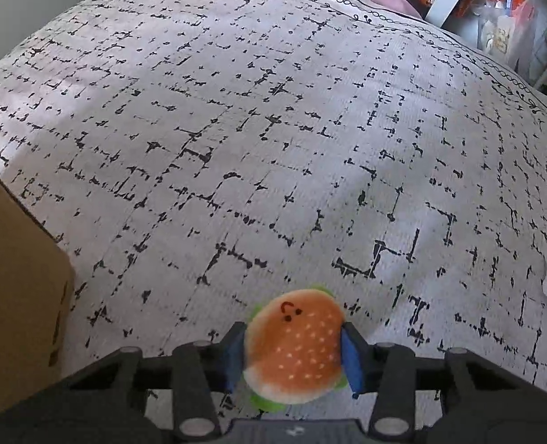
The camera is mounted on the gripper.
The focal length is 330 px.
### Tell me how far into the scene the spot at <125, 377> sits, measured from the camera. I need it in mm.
Roughly 73mm

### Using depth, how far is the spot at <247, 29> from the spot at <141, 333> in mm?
Roughly 308mm

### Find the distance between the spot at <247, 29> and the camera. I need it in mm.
Roughly 310mm

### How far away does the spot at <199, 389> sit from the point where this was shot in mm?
Roughly 70mm

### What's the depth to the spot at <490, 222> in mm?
Roughly 200mm

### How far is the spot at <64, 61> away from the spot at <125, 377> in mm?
Roughly 341mm

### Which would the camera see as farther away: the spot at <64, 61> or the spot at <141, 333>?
The spot at <64, 61>

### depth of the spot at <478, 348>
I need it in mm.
Roughly 154mm

